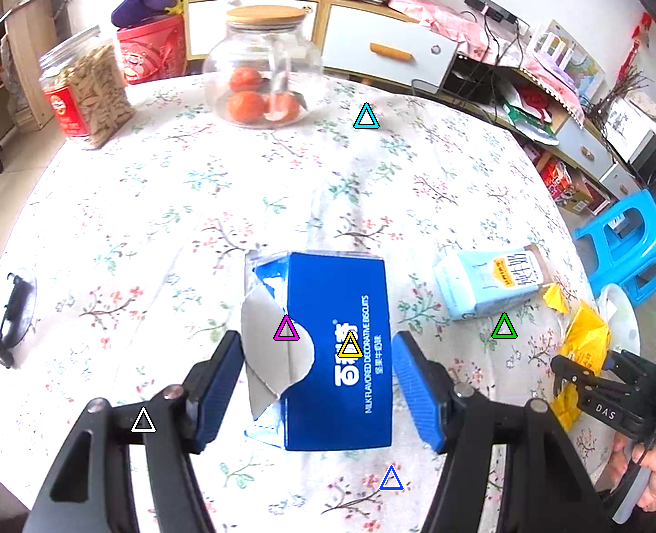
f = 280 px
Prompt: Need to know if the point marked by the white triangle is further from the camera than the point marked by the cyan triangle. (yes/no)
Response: No.

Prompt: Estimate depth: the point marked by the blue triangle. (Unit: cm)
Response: 14.4cm.

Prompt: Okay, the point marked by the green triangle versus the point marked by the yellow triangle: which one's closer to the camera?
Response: The point marked by the yellow triangle.

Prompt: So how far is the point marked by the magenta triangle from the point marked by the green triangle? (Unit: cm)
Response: 21.3cm.

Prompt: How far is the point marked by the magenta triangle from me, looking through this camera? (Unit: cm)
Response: 10.8cm.

